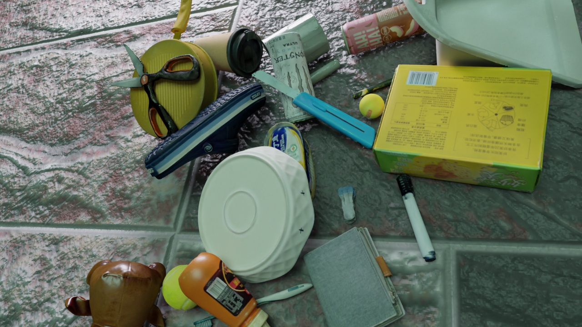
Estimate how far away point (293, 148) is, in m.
0.649
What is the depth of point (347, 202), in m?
0.610
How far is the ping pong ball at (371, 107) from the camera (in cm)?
67.7
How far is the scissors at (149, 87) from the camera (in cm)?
78.3
